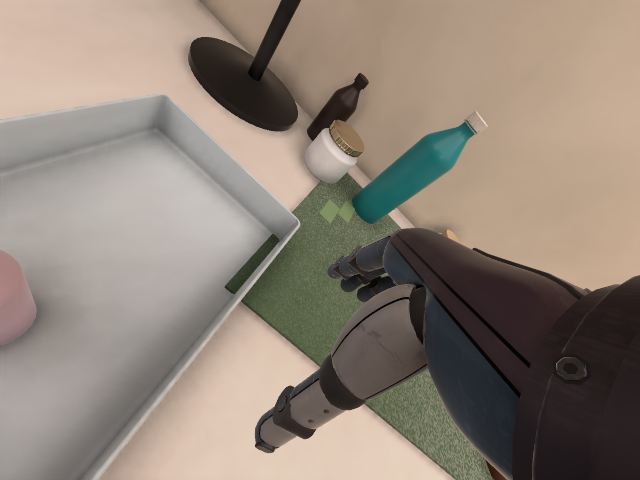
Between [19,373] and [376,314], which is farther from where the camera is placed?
[19,373]

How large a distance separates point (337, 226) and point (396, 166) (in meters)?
0.16

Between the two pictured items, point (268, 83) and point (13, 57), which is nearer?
point (13, 57)

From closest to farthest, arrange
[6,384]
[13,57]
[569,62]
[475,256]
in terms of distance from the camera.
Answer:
[475,256] < [6,384] < [13,57] < [569,62]

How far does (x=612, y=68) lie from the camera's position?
44.3 centimetres

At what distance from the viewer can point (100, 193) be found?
27.5 cm

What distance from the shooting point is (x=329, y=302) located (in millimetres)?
394

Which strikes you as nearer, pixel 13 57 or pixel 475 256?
pixel 475 256

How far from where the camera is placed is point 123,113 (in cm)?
29.2

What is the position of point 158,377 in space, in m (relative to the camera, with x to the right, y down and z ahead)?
(-0.145, 0.124, 0.231)

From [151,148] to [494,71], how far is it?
2.032 ft

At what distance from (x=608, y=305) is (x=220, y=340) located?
303 mm

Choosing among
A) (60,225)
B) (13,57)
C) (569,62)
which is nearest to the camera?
(60,225)

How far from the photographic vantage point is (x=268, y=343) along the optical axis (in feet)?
1.02

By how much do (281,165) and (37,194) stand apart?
336mm

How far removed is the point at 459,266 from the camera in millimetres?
69

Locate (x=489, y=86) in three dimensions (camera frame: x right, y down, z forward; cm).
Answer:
(33.9, -30.7, 51.3)

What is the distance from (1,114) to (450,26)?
2.200 ft

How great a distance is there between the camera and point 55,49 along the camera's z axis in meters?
0.33

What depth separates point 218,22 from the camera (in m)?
0.62

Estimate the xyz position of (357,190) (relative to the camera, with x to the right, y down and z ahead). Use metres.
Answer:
(0.091, -0.121, 0.625)

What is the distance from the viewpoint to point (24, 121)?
215 mm

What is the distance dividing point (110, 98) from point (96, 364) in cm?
33.2
